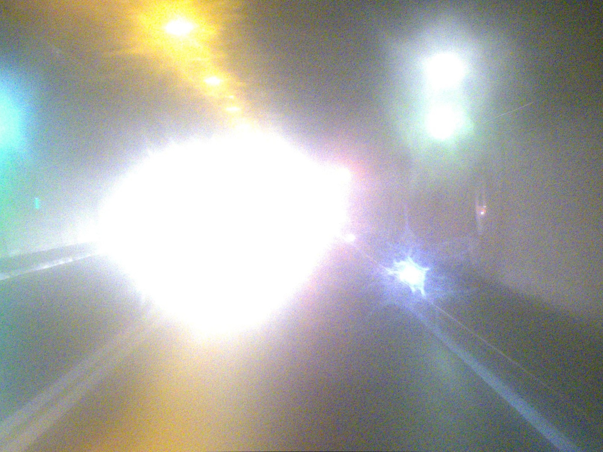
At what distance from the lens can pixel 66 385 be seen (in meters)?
10.9

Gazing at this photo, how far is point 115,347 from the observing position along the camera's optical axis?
13.5 m

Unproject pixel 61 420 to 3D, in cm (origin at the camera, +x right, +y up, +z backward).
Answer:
(-167, -134, -900)

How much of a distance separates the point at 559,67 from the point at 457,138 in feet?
32.3

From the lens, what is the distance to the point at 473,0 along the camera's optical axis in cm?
2096

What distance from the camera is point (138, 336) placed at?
14.9 metres

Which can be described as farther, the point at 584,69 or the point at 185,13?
the point at 185,13

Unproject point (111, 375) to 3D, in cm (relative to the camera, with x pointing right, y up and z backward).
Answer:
(-170, -133, -1156)

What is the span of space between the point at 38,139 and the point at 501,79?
1650 centimetres

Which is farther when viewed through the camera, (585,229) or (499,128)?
(499,128)

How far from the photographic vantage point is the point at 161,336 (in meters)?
14.8

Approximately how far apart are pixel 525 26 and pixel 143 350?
7.71 metres

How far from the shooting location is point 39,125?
110 ft

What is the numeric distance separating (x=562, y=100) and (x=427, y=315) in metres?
3.37

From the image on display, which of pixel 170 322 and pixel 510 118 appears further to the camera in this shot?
pixel 510 118

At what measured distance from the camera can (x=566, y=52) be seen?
1593 cm

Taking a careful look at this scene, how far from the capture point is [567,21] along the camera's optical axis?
1570cm

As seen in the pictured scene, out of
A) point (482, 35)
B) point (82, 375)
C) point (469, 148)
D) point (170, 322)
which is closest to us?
point (82, 375)

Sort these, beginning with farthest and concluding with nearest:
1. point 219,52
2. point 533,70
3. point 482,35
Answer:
point 219,52
point 482,35
point 533,70

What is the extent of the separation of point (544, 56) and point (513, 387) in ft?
25.0

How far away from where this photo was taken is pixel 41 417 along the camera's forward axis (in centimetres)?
925

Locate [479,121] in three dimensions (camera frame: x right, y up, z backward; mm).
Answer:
(3435, 2003, -24829)

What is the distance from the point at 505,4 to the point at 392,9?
571 cm
